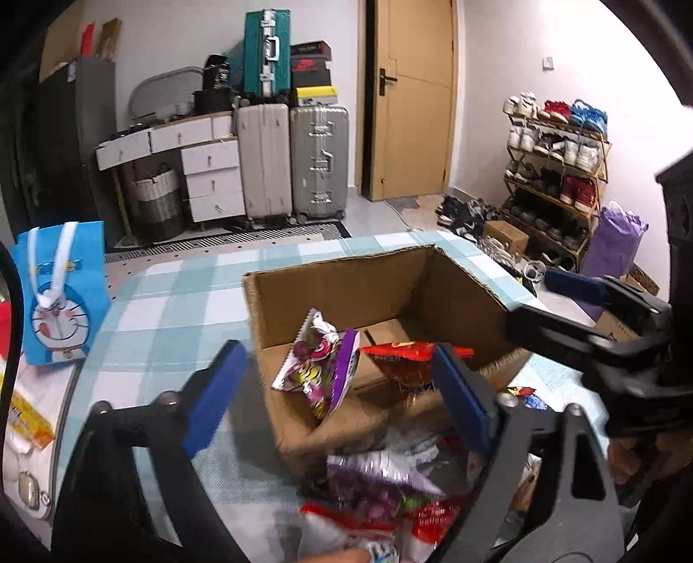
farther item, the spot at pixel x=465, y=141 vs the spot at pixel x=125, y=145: The spot at pixel x=465, y=141.
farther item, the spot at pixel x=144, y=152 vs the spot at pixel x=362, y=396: The spot at pixel x=144, y=152.
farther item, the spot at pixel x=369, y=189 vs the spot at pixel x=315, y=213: The spot at pixel x=369, y=189.
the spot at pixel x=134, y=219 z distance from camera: 1.74 metres.
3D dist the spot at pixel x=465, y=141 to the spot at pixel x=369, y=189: 1.31 metres.
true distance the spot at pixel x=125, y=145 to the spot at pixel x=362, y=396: 2.11 metres.
